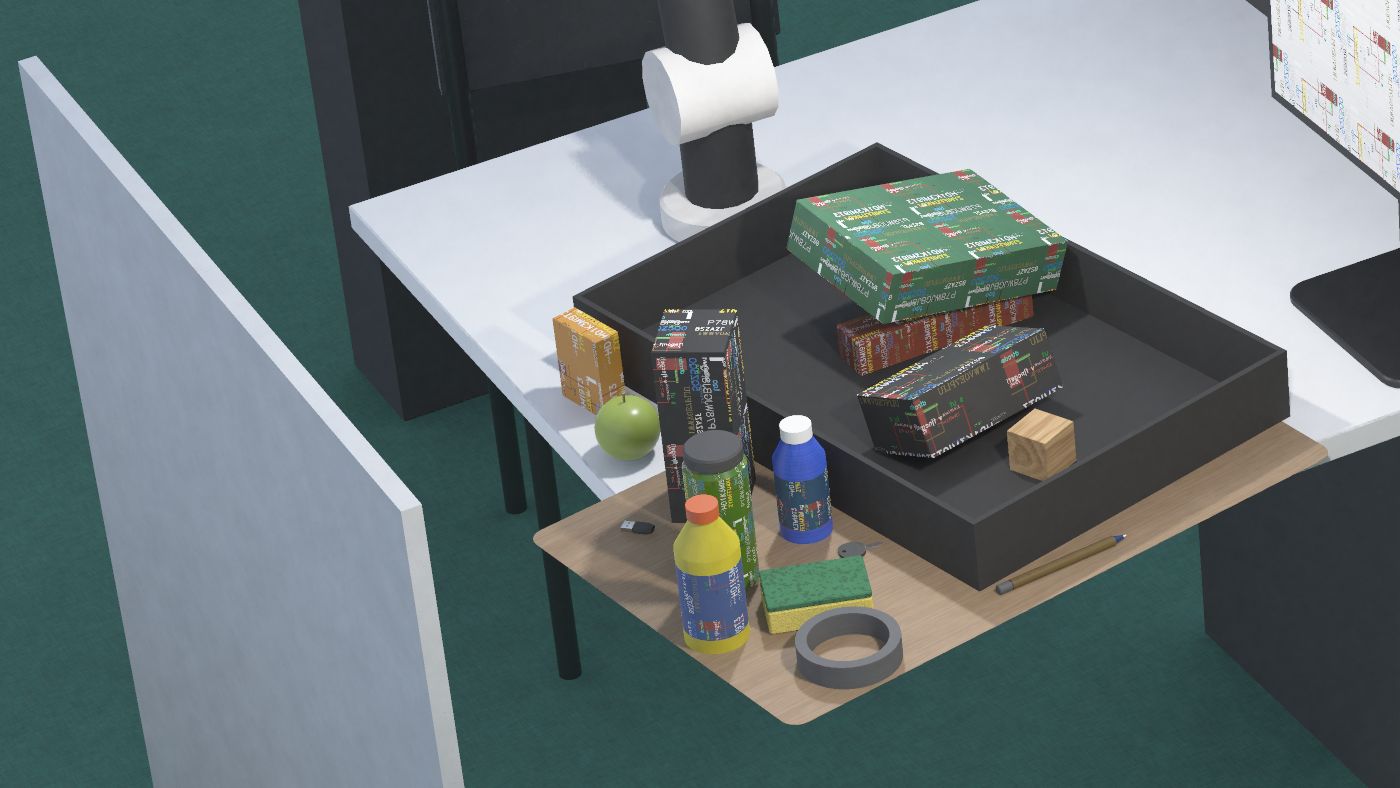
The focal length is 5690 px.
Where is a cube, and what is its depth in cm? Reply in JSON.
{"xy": [1041, 445], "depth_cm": 538.6}
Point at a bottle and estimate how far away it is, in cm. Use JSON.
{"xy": [710, 580], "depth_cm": 518.4}
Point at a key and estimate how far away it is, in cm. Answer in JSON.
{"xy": [856, 549], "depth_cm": 534.4}
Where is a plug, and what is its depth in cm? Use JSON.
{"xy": [637, 527], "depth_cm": 540.5}
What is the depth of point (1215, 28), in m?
6.12
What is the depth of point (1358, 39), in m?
5.50
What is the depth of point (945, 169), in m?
5.93
